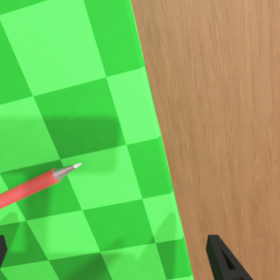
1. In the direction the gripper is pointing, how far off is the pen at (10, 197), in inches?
1.6
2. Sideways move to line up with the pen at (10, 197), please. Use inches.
2.3 left
